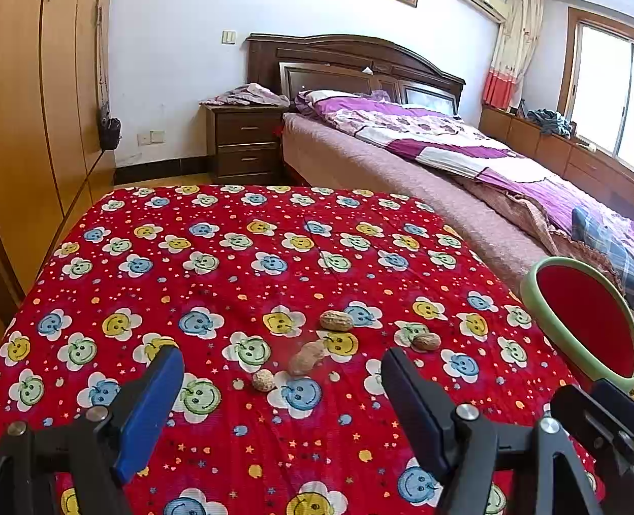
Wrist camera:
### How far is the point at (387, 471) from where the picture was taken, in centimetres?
16.2 cm.

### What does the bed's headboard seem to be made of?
Dark brown wood

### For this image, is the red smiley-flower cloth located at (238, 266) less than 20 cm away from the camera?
no

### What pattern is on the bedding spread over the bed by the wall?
It has purple and white bands with a printed design.

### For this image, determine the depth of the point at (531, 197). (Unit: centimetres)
Around 77.4 cm.

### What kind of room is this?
It looks like a bedroom, with a bed, a nightstand and a wardrobe.

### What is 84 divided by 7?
84 divided by 7 is 12.

